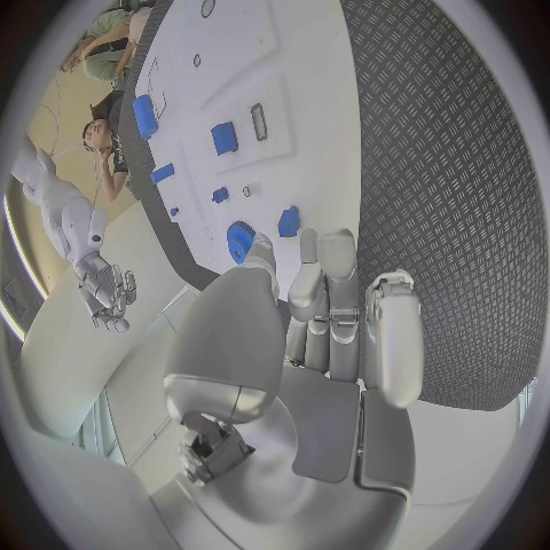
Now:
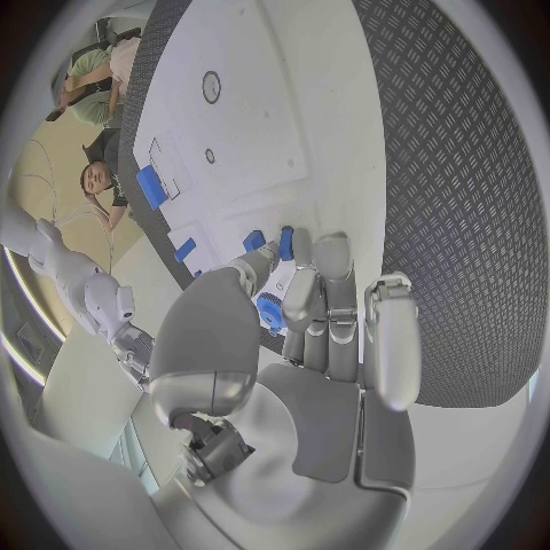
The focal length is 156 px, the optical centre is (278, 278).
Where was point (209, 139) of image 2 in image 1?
[199, 46]
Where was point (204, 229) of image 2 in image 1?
[184, 151]
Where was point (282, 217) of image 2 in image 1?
[253, 98]
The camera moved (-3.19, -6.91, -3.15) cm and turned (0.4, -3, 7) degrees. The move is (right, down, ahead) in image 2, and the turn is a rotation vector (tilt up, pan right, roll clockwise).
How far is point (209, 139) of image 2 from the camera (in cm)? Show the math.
Match in image 1: (199, 46)
Lens distortion: too large to triangulate
Depth ≈ 10.7 cm
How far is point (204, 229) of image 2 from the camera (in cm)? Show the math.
Match in image 1: (184, 151)
Lens distortion: too large to triangulate
Depth ≈ 20.7 cm
